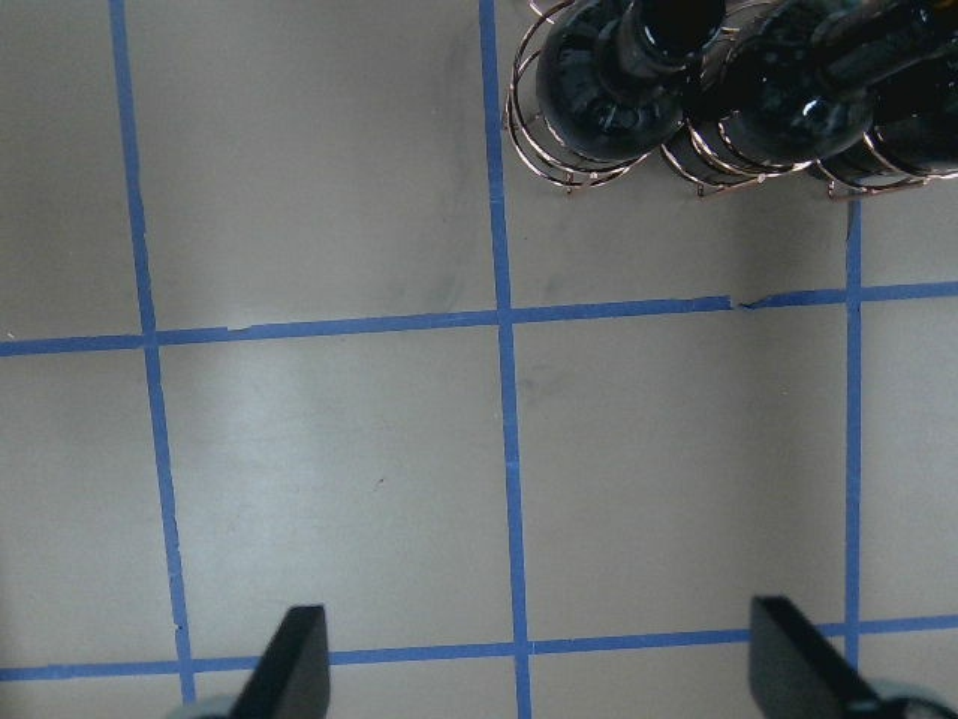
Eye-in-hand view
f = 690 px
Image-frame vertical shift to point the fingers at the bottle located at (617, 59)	up
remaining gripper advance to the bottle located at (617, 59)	5.4 inches
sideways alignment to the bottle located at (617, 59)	1.7 inches right
